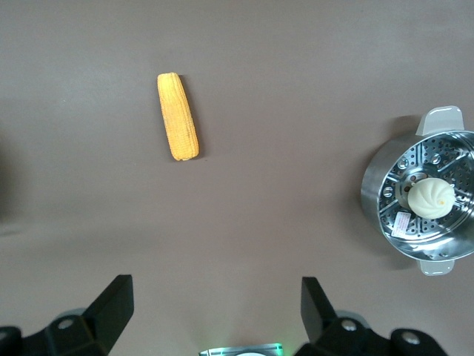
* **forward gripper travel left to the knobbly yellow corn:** 35.6 centimetres
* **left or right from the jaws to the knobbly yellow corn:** Left
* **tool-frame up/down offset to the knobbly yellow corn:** Up 10.7 centimetres
